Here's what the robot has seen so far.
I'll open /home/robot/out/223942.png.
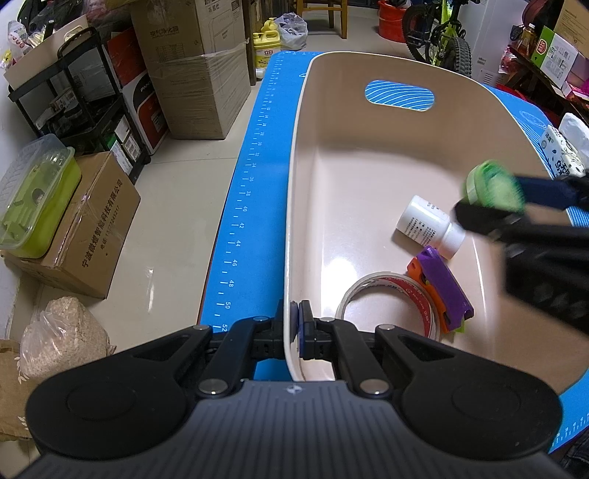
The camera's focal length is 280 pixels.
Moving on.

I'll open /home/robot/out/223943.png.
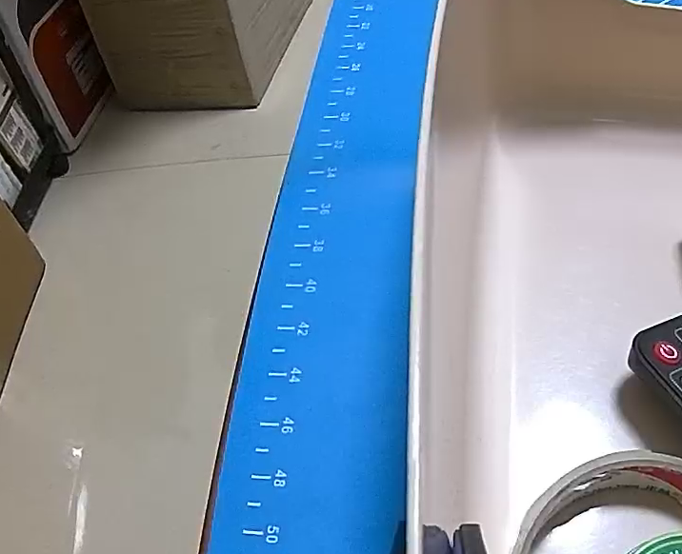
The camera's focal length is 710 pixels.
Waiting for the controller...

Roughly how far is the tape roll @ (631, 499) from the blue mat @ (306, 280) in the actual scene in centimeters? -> 14.8 cm
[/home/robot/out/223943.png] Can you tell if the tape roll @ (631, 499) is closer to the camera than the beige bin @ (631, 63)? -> yes
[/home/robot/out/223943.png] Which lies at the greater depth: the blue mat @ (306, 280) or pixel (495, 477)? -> the blue mat @ (306, 280)
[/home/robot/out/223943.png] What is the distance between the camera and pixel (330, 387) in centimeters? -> 25.2 cm
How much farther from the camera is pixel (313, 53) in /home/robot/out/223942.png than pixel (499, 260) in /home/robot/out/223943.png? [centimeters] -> 19.9 cm
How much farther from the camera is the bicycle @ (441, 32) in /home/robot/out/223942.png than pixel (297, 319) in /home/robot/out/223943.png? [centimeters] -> 42.9 cm
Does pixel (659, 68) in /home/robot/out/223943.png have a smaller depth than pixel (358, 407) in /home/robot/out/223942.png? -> no
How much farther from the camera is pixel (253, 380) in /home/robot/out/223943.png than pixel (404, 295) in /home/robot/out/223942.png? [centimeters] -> 3.7 cm
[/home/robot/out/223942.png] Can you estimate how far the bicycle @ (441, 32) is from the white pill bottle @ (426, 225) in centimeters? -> 101.4 cm
